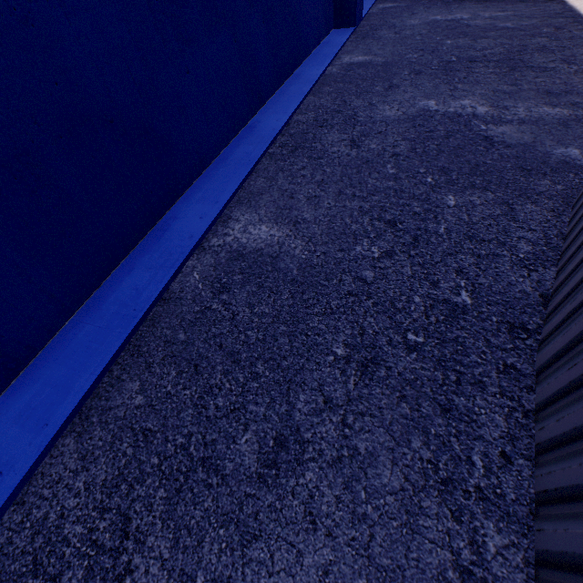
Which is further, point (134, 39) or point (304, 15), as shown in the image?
point (304, 15)

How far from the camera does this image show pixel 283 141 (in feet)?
11.2

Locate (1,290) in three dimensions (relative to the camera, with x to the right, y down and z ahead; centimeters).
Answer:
(-159, -1, 160)

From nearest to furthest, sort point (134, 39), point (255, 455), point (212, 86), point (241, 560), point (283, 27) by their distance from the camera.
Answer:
point (241, 560) < point (255, 455) < point (134, 39) < point (212, 86) < point (283, 27)

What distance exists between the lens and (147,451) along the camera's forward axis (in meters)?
1.43

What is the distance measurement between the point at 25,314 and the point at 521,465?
264 centimetres

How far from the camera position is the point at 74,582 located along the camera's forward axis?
3.78ft

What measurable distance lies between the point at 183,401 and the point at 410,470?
115 cm

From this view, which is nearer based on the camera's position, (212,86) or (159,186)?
(159,186)

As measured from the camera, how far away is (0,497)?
4.39ft

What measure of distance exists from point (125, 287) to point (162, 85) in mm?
1694

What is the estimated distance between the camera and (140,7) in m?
2.10

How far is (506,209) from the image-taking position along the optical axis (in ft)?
7.17

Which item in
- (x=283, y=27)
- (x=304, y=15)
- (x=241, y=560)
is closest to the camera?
(x=241, y=560)

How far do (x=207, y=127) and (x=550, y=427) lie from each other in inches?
137

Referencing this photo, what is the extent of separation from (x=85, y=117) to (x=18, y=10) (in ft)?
1.65

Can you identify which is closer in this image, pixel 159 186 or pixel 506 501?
pixel 506 501

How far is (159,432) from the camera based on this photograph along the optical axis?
1.48 m

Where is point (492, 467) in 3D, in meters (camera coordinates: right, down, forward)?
(0.84, 0.73, 1.21)

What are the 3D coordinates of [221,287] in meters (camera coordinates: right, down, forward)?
(-0.49, -0.03, 2.06)

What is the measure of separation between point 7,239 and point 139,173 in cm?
104

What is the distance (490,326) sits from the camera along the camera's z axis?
161cm

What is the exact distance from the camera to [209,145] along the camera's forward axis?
3098 mm
